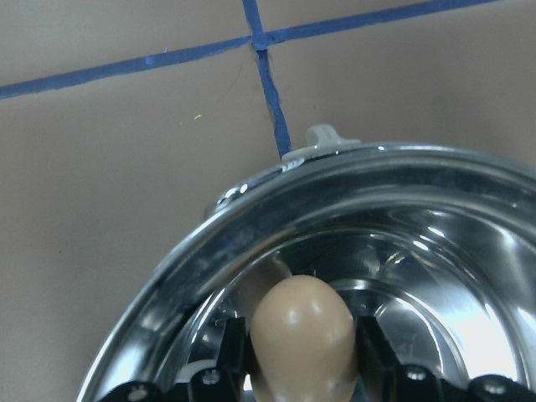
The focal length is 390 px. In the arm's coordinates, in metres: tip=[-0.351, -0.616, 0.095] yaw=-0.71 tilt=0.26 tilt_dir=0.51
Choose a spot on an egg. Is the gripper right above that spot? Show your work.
Egg: at (302, 331)
Going straight down, the gripper lands at: (300, 341)
Error right in the image ≈ -0.004 m
Error up in the image ≈ 0.010 m
Image right, in the arm's axes = (cos(yaw), sin(yaw)) = (cos(-0.71), sin(-0.71)) = (0.758, -0.652)
Image up, in the arm's axes = (-sin(yaw), cos(yaw)) = (0.652, 0.758)
Move = error right * image right + error up * image up = -0.004 * (0.758, -0.652) + 0.010 * (0.652, 0.758) = (0.003, 0.010) m
Goal = tip + move = (-0.351, -0.616) + (0.003, 0.010) = (-0.348, -0.606) m
Length of the move = sqrt(0.003^2 + 0.010^2) = 0.010 m
Lined up (within 0.02 m)? 0.010 < 0.02, so yes
